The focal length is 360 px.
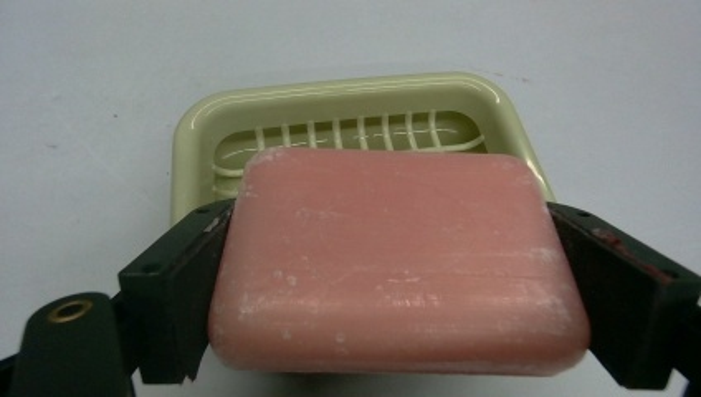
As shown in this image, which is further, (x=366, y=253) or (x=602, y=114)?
(x=602, y=114)

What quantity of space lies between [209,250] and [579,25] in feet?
0.77

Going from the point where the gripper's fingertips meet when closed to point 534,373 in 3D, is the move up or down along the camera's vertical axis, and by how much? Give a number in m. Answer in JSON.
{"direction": "down", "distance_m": 0.024}

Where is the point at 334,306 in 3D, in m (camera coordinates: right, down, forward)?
(-0.003, 0.019, 0.062)

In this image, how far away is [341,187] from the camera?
0.07 meters

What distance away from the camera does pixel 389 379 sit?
11.9 cm

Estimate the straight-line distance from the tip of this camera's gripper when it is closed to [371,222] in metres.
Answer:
0.04

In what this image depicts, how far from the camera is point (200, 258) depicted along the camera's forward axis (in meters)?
0.07

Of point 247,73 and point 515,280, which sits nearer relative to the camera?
point 515,280

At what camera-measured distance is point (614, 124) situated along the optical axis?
0.572 feet

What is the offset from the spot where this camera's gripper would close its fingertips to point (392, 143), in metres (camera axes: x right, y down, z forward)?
(0.007, -0.030, 0.029)

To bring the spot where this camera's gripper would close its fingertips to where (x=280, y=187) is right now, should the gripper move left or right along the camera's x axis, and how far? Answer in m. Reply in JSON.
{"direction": "left", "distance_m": 0.024}

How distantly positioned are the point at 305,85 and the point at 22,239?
0.12 metres

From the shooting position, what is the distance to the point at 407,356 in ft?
0.20

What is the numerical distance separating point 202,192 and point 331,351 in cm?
7.6

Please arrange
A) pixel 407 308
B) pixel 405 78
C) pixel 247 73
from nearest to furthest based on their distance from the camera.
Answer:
pixel 407 308
pixel 405 78
pixel 247 73

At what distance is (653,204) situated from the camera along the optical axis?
0.16 meters

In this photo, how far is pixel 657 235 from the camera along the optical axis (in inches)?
5.89

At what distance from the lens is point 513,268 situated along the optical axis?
0.221 feet

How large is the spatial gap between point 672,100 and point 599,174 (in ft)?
0.23

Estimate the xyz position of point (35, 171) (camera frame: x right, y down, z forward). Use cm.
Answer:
(-12.7, -1.1, 14.4)

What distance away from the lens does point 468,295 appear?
0.210 feet

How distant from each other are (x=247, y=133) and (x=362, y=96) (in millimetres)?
45

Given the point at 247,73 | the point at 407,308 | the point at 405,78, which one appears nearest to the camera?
the point at 407,308

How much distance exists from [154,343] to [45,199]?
11.6 cm

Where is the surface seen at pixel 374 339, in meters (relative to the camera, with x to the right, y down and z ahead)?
(0.004, 0.024, 0.061)
